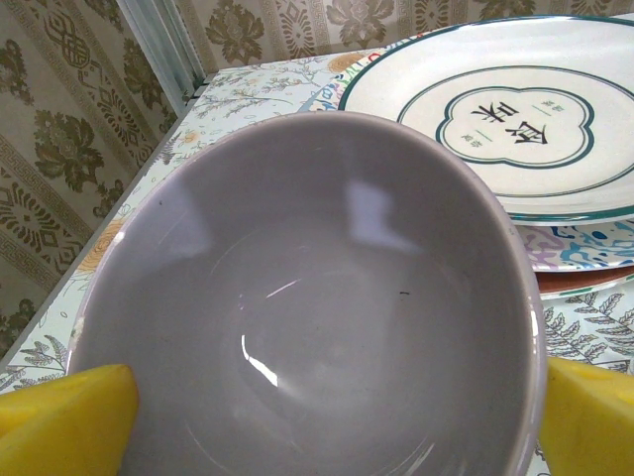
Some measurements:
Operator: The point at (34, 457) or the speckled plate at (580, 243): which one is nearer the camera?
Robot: the point at (34, 457)
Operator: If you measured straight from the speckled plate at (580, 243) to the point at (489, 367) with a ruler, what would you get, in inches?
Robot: around 4.3 in
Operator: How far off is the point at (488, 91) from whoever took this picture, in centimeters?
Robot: around 24.7 cm
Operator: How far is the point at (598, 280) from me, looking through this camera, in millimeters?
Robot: around 154 mm
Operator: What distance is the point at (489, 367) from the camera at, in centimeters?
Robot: around 8.4 cm
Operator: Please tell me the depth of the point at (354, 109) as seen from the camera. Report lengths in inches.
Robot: around 9.4 in
